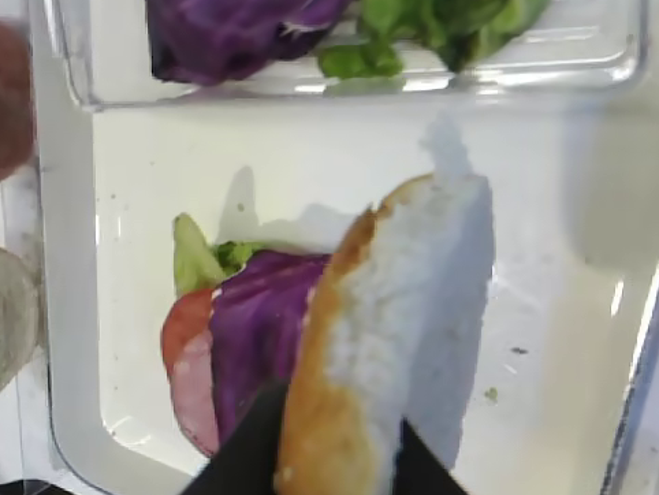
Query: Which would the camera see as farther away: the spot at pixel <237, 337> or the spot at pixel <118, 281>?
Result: The spot at pixel <118, 281>
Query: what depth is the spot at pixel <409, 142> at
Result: Approximately 246 mm
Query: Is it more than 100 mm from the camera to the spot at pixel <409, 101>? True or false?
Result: True
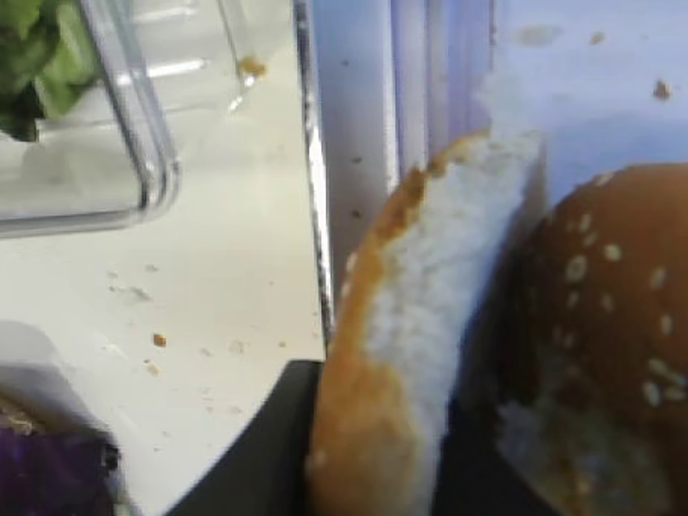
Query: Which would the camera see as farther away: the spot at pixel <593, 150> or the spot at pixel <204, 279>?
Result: The spot at pixel <204, 279>
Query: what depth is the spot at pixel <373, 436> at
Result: Approximately 82 mm
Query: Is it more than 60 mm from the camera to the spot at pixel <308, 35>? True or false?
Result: True
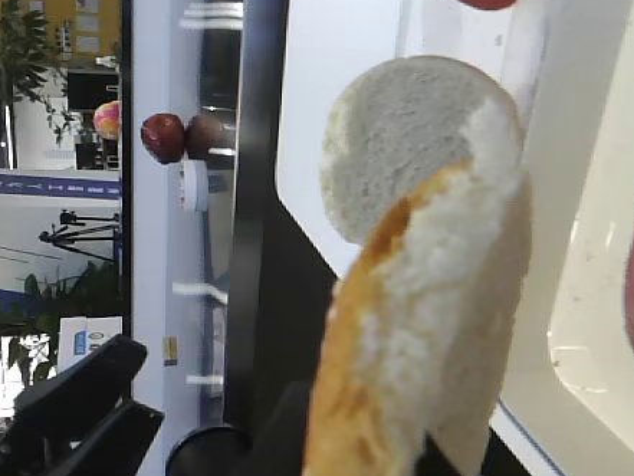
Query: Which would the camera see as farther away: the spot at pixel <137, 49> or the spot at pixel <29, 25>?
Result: The spot at pixel <29, 25>
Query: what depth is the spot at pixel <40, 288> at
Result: Approximately 4214 mm
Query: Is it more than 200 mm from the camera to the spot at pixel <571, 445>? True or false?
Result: True
